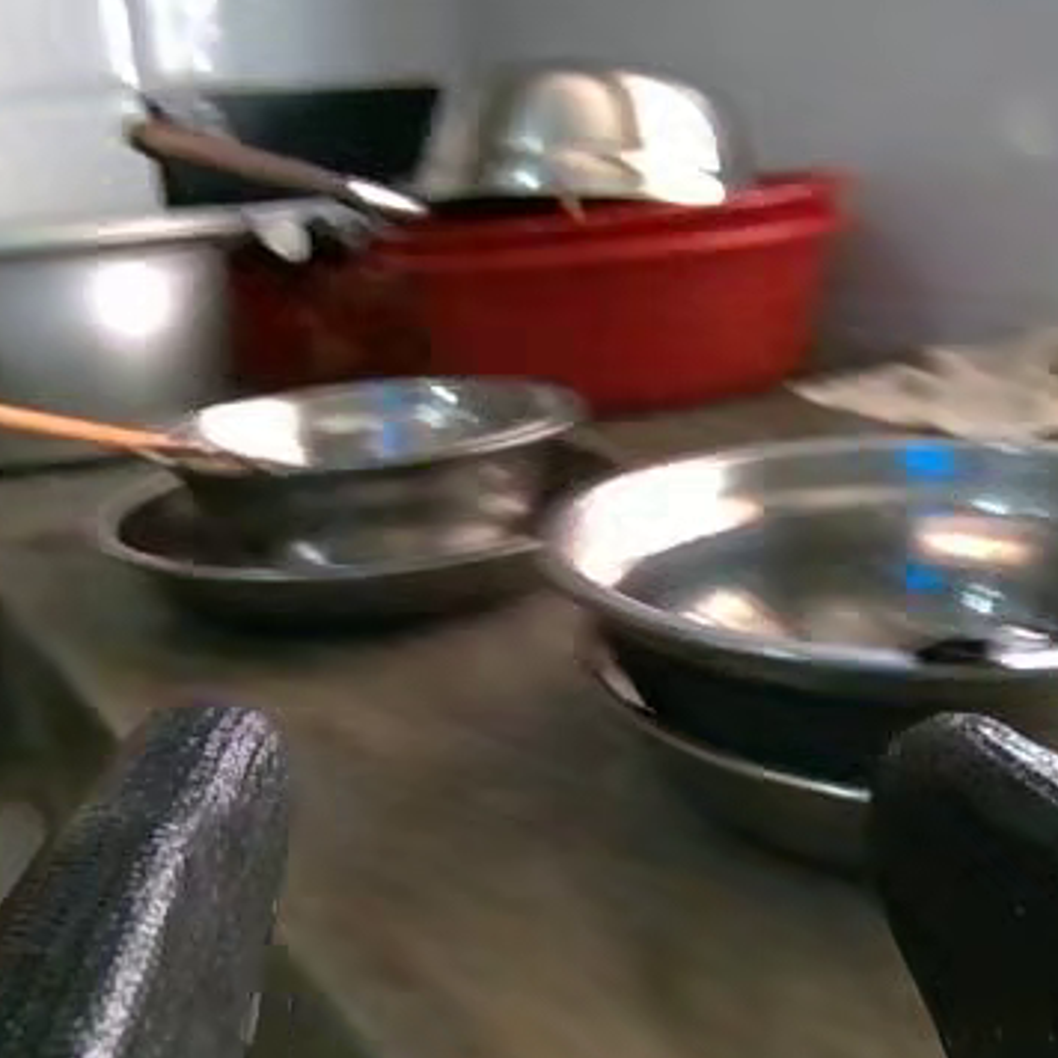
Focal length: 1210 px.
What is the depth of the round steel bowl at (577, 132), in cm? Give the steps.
True size ≈ 16.9 cm
Edge pixels: (433, 131), (739, 135)
Apparent size = √((739 − 433)² + (135 − 131)²) = 306 px
Depth = focal length × true size ÷ apparent size = 1210 × 16.9 ÷ 306 = 66.8 cm
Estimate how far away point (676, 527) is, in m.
0.305
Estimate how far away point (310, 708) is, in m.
0.319
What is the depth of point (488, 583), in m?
0.363
